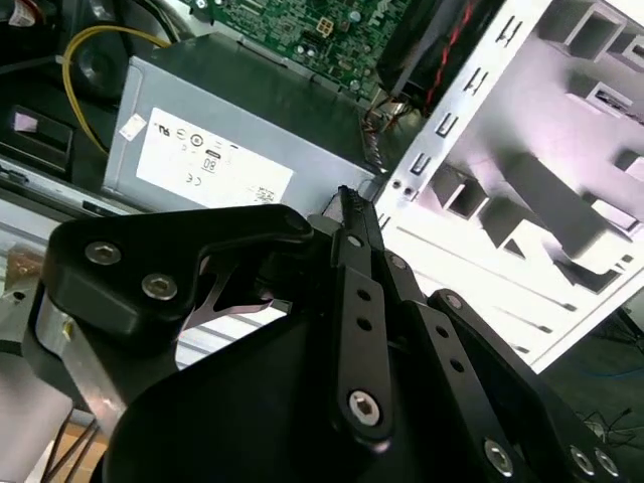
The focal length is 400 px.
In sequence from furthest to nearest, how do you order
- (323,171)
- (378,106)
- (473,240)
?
(473,240) > (378,106) > (323,171)

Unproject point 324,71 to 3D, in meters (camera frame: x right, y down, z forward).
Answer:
(0.003, -0.134, 0.322)

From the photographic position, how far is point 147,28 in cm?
31.9

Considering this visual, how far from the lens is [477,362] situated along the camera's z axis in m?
0.106

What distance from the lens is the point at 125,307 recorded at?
70 mm

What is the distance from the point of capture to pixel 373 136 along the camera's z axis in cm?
27.4

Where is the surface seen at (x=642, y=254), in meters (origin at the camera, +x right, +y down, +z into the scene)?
(0.340, 0.017, 0.416)

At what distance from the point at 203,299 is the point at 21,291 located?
17.77 inches

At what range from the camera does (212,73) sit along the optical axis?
224 millimetres

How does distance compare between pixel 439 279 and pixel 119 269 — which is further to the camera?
pixel 439 279

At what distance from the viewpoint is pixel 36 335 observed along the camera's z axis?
0.083 m

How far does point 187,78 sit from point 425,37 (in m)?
0.115

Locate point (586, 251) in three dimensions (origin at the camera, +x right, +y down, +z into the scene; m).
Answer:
(0.167, 0.008, 0.248)

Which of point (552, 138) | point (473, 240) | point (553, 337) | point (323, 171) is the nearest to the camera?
point (323, 171)

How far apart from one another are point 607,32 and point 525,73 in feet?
0.191

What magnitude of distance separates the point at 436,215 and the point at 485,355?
307 millimetres

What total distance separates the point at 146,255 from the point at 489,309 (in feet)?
1.487

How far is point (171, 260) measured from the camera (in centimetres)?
8.4

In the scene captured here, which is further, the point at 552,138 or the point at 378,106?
the point at 552,138

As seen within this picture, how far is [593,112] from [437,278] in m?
0.212

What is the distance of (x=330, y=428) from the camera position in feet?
0.201

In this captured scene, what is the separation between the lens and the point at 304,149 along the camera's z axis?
0.688 ft

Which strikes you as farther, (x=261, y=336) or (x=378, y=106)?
(x=378, y=106)
